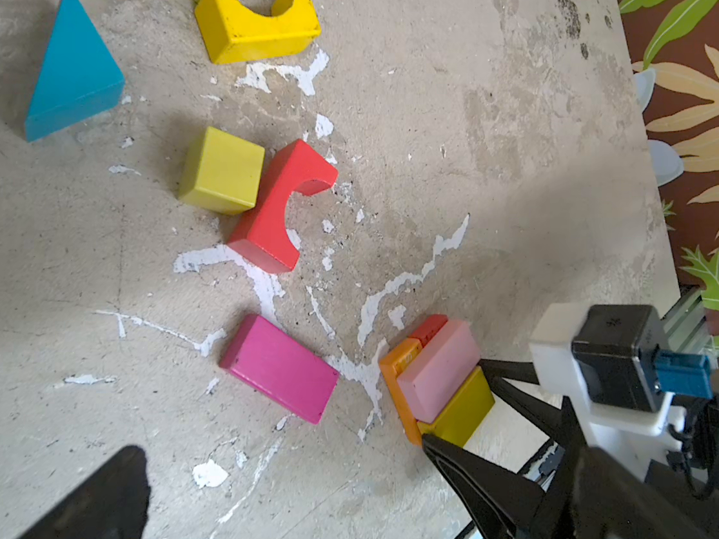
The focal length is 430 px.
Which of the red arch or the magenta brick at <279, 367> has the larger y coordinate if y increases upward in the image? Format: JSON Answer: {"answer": "the red arch"}
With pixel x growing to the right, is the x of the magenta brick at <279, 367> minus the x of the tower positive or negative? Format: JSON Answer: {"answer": "negative"}
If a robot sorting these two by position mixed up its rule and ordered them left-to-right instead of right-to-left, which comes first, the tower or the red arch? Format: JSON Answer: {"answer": "the red arch"}
